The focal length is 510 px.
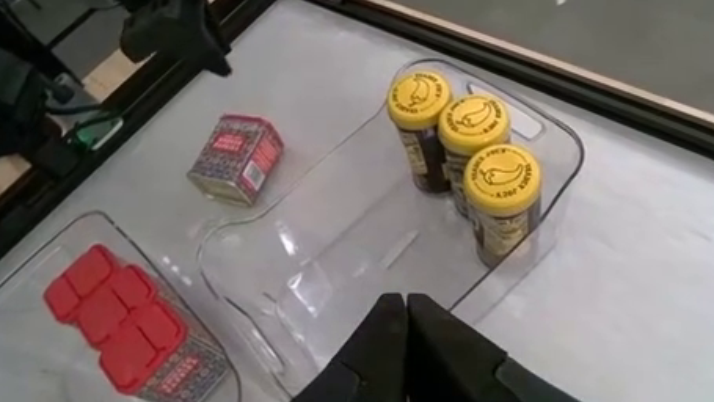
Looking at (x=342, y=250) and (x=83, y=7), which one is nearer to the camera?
(x=342, y=250)

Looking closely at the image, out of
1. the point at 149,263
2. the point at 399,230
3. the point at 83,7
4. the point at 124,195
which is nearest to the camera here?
the point at 399,230

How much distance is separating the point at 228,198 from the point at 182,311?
154mm

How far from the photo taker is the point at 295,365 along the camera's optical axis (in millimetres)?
424

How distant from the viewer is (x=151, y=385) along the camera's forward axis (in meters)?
0.371

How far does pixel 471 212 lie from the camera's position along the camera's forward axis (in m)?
0.358

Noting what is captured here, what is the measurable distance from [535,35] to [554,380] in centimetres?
158.3

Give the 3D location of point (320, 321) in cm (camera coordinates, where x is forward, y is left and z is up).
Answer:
(44.0, 3.2, -10.5)

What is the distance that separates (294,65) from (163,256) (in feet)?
0.924

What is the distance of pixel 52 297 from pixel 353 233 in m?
0.268

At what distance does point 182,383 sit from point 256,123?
10.42 inches

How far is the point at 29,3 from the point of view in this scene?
2.910 metres

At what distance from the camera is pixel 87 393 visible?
18.55 inches

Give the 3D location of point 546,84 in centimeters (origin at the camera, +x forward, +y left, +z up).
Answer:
(49.6, -18.4, 11.3)

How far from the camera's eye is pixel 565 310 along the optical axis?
1.261 feet

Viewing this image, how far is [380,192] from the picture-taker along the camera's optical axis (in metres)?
0.495

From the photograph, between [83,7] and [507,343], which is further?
[83,7]

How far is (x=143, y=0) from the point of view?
40.8 centimetres

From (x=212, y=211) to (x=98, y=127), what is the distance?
0.231 meters

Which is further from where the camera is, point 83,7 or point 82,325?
point 83,7

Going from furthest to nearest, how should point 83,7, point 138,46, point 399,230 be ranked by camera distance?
point 83,7 → point 399,230 → point 138,46

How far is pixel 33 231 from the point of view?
623 mm

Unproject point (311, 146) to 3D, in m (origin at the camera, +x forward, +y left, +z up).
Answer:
(0.557, 0.049, 0.058)
